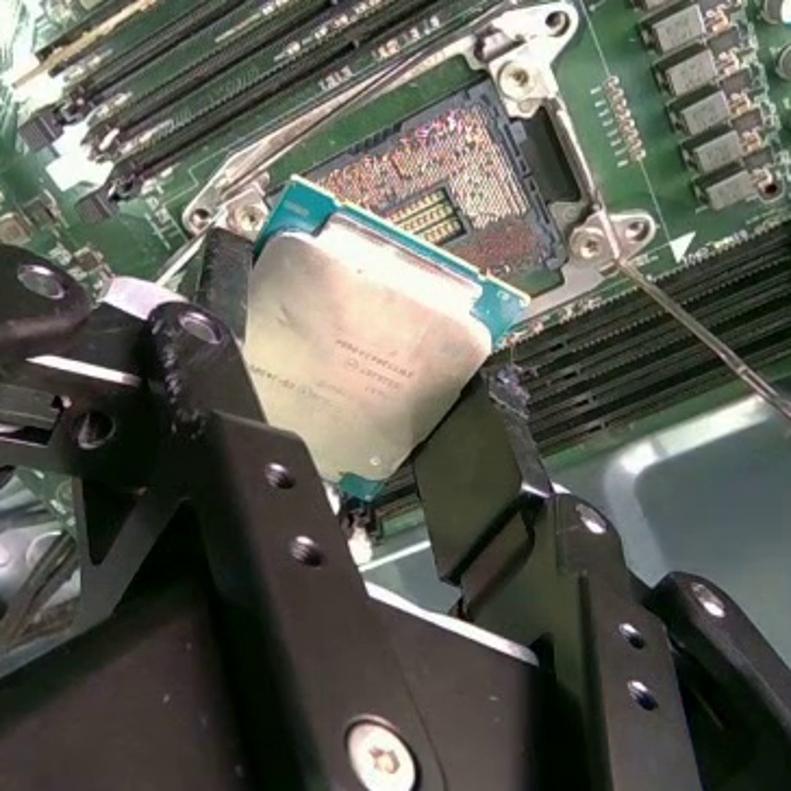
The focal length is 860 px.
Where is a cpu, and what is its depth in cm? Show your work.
Pixel: (363, 355)
Edges: (247, 289), (453, 403)
Size in the image = sqrt((453 - 247)^2 + (403 - 289)^2) = 235 px
Real size ≈ 4.0 cm
Depth = focal length * real size / size in the image = 860 * 4.0 / 235 = 14.6 cm
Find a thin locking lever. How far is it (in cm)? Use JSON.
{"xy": [716, 342], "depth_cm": 22.7}
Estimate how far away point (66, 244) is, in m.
0.222
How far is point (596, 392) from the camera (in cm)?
24.1
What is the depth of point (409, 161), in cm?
20.6
